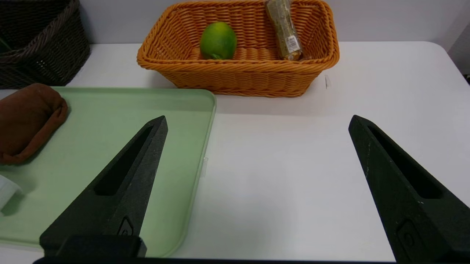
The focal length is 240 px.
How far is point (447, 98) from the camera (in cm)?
37.5
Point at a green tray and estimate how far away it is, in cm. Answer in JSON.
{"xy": [111, 111], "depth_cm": 41.5}
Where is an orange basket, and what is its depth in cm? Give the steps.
Pixel: (252, 75)
Edge pixels: (139, 48), (338, 48)
Span in pixels = 338 - 139 = 199 px
Actual span ~ 29.6 cm
Distance = focal length * actual span / span in pixels = 240 * 29.6 / 199 = 35.7 cm
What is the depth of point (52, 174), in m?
0.341
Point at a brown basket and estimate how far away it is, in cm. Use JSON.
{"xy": [31, 61], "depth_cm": 39.1}
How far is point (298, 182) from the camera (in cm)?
30.5
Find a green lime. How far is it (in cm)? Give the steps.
Pixel: (219, 36)
Edge pixels: (200, 40), (236, 40)
Span in pixels = 236 - 200 = 36 px
Actual span ~ 6.2 cm
Distance = focal length * actual span / span in pixels = 240 * 6.2 / 36 = 41.3 cm
